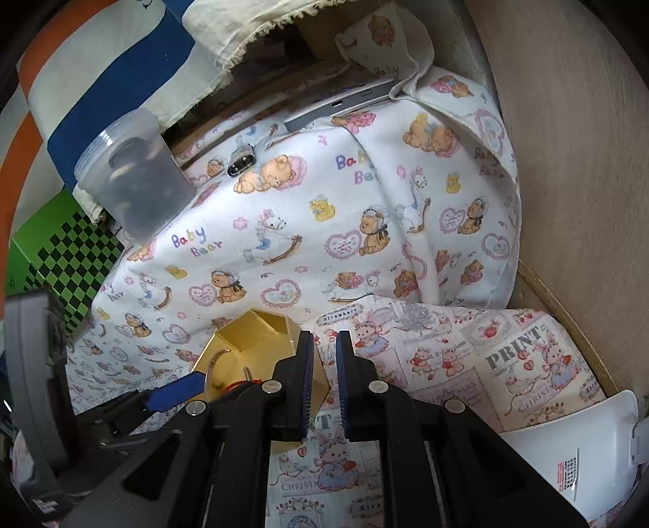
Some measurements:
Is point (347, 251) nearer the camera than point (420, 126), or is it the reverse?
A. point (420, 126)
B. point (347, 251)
A
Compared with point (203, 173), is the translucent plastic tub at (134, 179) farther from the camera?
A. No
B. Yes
A
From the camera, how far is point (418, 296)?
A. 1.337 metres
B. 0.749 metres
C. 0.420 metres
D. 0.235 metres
D
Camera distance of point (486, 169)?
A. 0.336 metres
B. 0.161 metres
B
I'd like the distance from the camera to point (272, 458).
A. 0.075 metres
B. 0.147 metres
B
